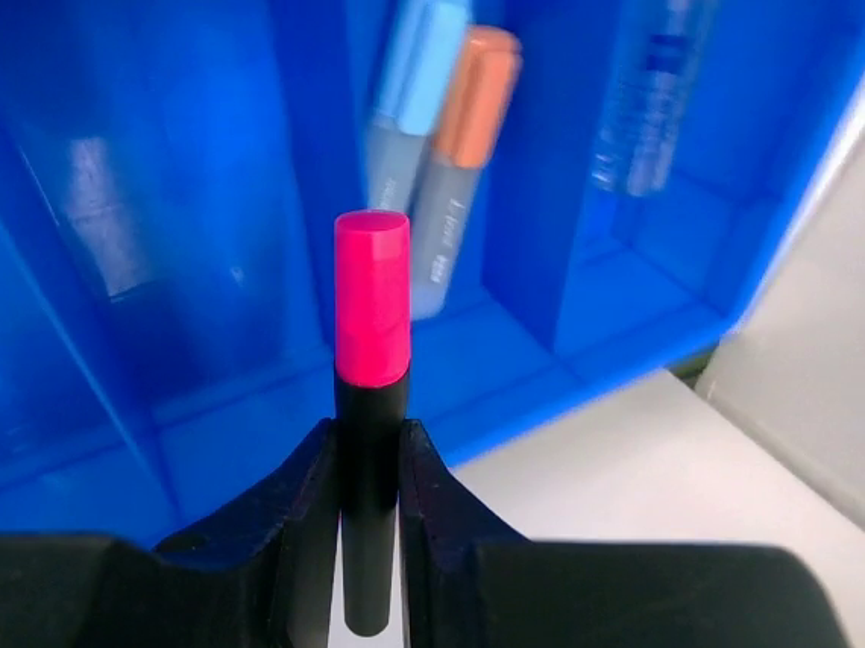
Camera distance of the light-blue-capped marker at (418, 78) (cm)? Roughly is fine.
About 19cm
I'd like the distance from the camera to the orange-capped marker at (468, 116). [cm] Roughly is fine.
About 21cm
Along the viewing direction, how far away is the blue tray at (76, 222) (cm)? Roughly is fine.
About 19cm
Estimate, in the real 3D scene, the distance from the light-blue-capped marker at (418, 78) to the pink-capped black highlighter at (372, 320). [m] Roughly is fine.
About 0.11m
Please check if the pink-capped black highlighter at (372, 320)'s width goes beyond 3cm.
No
